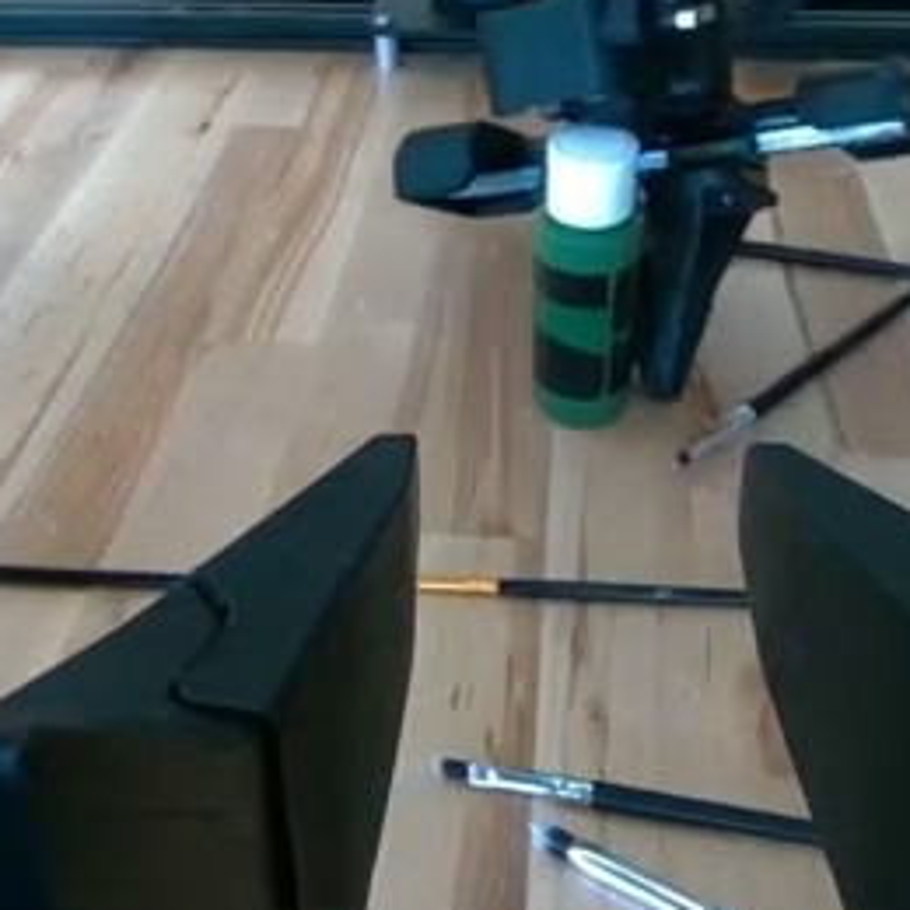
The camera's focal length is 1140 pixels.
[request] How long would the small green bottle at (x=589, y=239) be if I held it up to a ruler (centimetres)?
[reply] 9.9cm
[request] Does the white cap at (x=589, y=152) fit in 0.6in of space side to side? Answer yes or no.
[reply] No
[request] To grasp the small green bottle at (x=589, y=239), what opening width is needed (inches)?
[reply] 1.3in
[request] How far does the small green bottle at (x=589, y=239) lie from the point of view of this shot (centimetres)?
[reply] 34.6cm
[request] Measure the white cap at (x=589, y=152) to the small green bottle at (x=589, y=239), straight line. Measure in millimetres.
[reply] 26mm
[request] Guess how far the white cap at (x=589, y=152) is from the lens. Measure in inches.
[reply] 13.4in
